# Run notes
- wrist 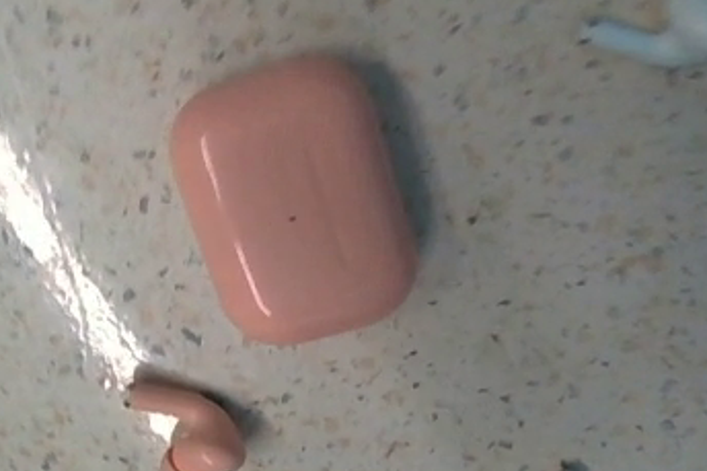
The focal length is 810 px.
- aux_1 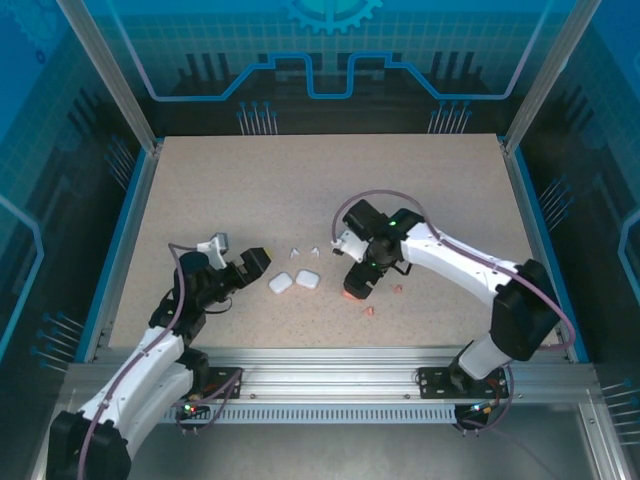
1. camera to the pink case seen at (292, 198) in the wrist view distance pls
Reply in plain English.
I'd estimate 16.3cm.
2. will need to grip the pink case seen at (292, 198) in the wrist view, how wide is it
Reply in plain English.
Close to 4.3cm.
